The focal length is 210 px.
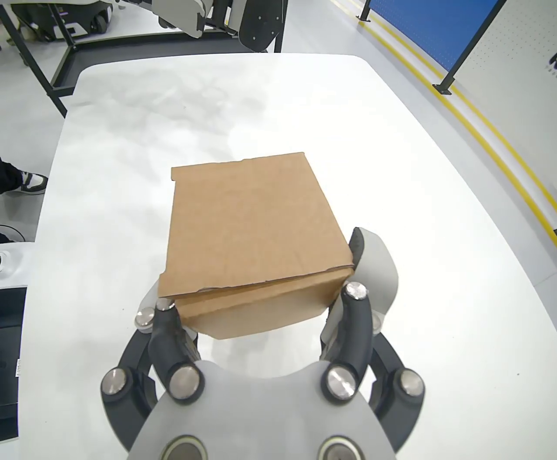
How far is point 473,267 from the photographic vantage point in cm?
26.3

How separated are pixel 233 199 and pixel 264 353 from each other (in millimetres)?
157

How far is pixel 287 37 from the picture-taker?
73.42 inches

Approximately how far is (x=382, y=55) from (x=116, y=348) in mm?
2849

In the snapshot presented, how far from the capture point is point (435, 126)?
150.2cm

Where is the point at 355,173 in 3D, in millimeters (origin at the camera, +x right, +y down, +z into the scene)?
(121, -82, 307)

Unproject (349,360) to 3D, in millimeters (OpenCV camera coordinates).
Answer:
(24, 40, 64)

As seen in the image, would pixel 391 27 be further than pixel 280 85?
Yes

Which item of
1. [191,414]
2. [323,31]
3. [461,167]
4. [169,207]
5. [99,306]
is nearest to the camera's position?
[191,414]

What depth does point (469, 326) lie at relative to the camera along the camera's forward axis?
0.752 ft

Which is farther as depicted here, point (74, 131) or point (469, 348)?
point (74, 131)

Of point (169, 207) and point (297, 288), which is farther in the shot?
point (169, 207)

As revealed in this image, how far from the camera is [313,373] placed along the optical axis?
61mm

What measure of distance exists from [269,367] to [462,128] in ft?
7.332

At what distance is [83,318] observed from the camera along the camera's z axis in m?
0.191

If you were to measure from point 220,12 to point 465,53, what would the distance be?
100.45 inches

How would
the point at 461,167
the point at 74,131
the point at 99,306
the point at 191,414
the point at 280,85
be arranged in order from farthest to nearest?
the point at 461,167 → the point at 280,85 → the point at 74,131 → the point at 99,306 → the point at 191,414

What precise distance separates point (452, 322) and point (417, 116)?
1.854 metres

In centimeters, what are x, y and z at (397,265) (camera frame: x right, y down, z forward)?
(15.1, 4.4, 25.2)

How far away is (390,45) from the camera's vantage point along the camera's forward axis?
205.3 cm

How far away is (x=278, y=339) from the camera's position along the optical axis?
203mm

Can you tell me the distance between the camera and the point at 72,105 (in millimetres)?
308

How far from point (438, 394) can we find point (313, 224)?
0.240 metres
